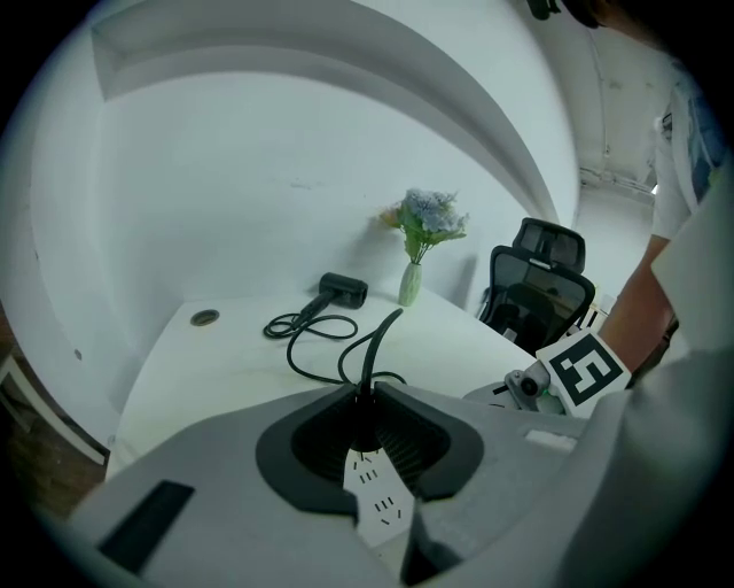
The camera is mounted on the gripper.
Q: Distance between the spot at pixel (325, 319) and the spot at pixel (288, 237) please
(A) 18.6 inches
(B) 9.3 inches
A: (B) 9.3 inches
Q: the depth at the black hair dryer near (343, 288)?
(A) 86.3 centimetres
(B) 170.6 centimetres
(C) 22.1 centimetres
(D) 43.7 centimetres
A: (D) 43.7 centimetres
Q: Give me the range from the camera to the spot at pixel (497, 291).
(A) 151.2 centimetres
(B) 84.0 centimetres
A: (B) 84.0 centimetres
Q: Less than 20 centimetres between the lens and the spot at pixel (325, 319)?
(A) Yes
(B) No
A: (B) No
